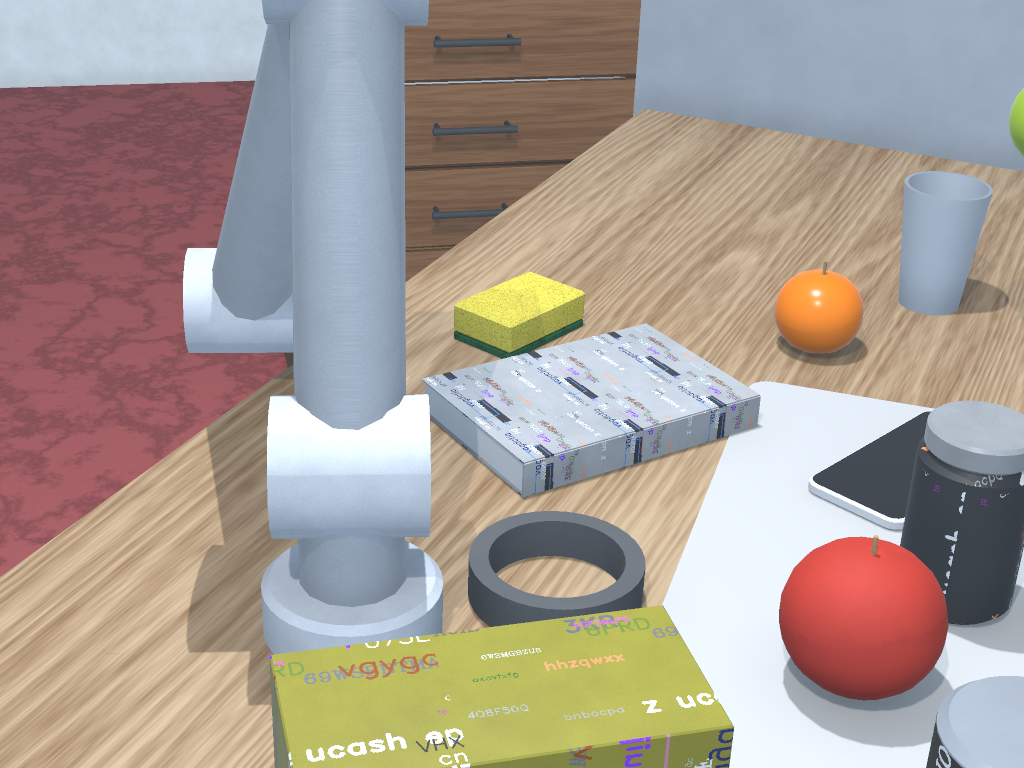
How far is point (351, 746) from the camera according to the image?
593 mm

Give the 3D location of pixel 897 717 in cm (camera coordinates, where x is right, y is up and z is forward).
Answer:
(19.4, -16.8, 77.1)

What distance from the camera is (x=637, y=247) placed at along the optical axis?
1323 millimetres

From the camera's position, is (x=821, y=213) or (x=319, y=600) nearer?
(x=319, y=600)

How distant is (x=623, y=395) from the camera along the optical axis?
3.347 feet

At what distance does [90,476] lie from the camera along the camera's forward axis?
2.252 m

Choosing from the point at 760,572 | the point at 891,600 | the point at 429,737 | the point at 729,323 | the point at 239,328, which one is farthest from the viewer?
the point at 729,323

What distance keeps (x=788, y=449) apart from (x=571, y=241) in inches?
15.03

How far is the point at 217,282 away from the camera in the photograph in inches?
39.50

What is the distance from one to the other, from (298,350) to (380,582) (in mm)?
127

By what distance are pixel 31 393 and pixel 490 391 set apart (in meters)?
1.643

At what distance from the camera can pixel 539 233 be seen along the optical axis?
1.344m

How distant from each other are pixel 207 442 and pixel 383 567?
261 mm

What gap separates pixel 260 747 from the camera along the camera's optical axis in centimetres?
73.7

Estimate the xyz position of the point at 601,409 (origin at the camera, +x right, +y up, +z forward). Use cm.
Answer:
(5.8, -1.7, 100.2)

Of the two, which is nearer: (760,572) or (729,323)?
(760,572)

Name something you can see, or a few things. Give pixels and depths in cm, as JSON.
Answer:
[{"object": "jar", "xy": [969, 507], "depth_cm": 80.4}, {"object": "cup", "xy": [939, 238], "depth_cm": 118.0}]

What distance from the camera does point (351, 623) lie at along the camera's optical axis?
30.27 inches
